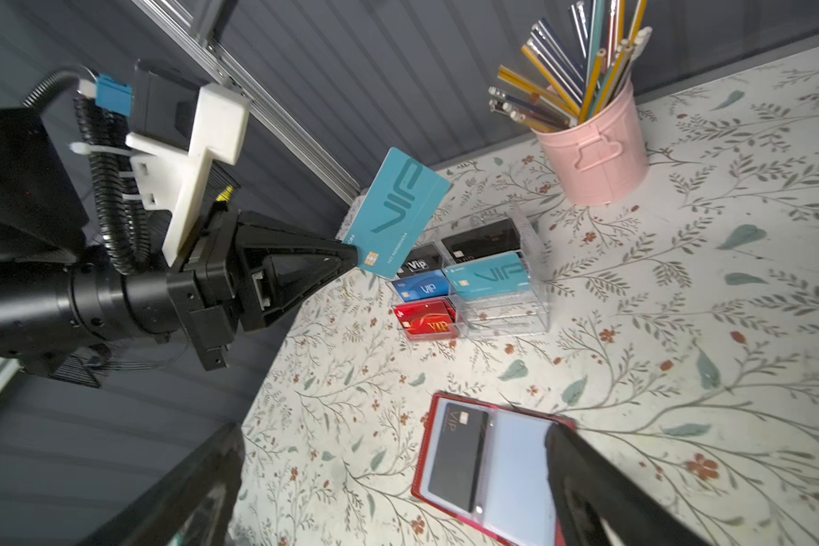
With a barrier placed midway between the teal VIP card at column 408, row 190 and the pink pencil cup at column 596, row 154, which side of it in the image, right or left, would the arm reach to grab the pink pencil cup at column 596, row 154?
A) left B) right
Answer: B
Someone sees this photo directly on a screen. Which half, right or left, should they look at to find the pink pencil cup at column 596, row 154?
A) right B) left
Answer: A
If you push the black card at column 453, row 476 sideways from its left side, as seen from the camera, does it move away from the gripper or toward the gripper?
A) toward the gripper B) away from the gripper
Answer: B
